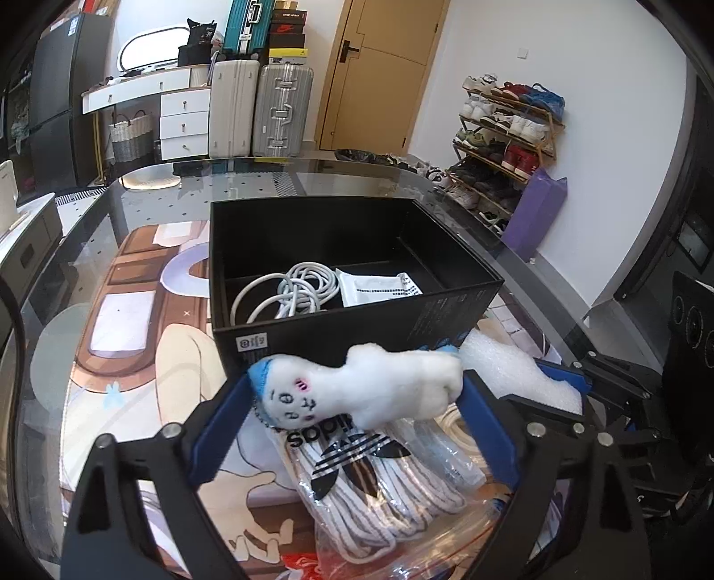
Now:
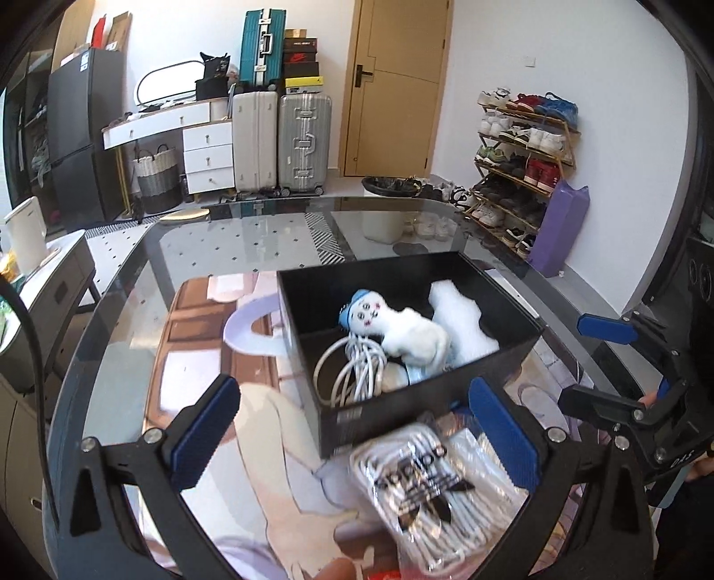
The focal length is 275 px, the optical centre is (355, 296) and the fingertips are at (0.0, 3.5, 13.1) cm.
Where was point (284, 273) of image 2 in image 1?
[217, 204]
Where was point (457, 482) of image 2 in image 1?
[387, 444]
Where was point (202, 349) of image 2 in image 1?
[138, 291]
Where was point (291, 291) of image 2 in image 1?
[221, 220]
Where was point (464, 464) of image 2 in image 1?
[400, 424]
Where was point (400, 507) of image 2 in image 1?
[314, 470]
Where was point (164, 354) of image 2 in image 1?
[102, 297]
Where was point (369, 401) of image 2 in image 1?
[275, 324]
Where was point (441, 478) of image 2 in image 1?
[368, 438]
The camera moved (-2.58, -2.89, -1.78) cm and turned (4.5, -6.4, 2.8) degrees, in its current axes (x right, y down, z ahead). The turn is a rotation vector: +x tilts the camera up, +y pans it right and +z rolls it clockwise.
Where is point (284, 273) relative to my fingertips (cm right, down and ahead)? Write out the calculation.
Match in image 1: (217, 204)
Lens distortion: too large to triangulate
Depth ≈ 19.5 cm
Right of the camera ≈ -5.2 cm
Down from the camera ≈ -1.7 cm
From the fingertips = (right, down, depth) - fingertips = (-5.2, -1.7, 19.5) - (0.0, 3.5, 13.1) = (-5.2, -5.2, 6.4) cm
Between the fingers? no
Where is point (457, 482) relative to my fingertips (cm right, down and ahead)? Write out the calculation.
Match in image 1: (387, 444)
Lens distortion: too large to triangulate
Depth ≈ 11.8 cm
Right of the camera ≈ 5.6 cm
Down from the camera ≈ 10.2 cm
From the fingertips = (right, down, depth) - fingertips = (5.6, 10.2, 11.8) - (0.0, 3.5, 13.1) = (5.6, 6.7, -1.3) cm
Between the fingers? no
